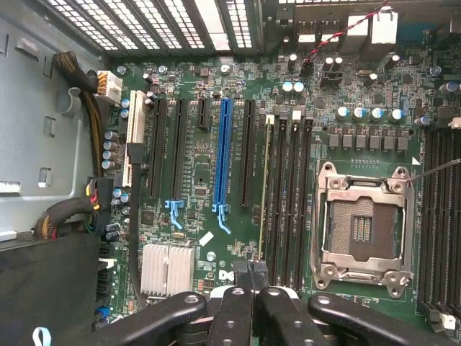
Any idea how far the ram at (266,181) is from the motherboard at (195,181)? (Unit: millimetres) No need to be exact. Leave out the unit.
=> 62
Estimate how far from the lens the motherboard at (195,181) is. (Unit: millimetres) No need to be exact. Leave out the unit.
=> 252
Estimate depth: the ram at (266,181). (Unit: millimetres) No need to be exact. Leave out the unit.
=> 239
